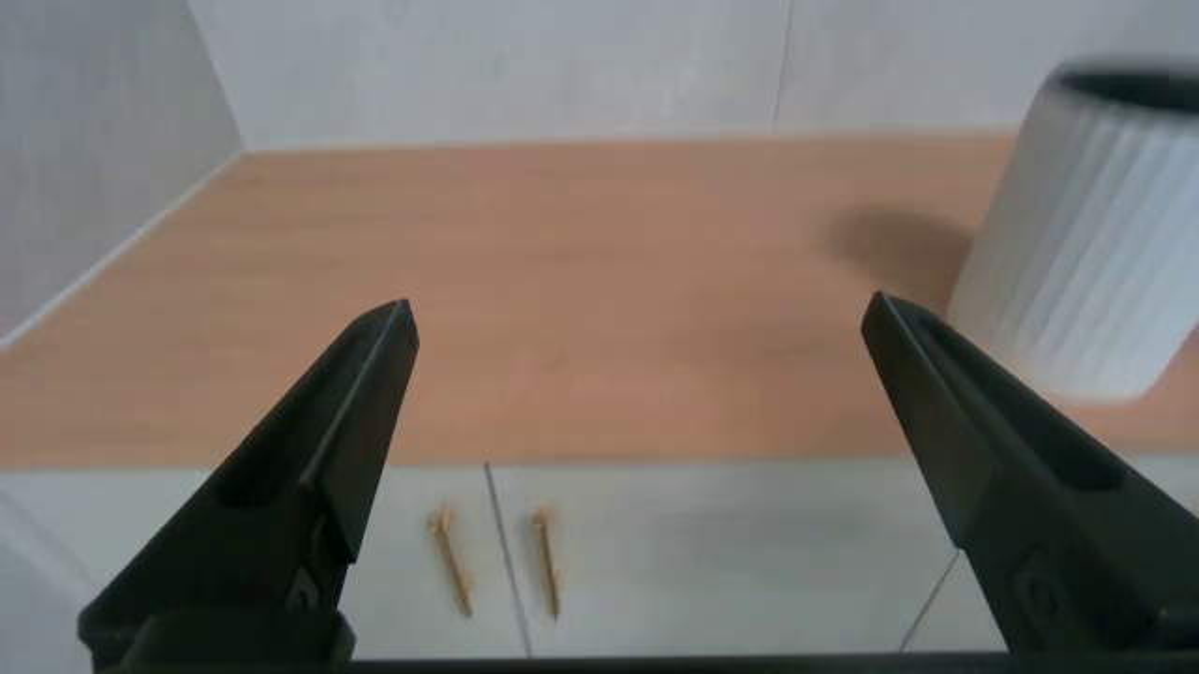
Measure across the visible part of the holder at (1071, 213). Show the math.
Real span ≈ 23.1 cm
Edge pixels: (1071, 62), (1071, 397)
Span in the image = 397 − 62 = 335 px
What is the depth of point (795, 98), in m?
0.851
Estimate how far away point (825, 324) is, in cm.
51.6
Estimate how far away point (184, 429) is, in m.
0.440
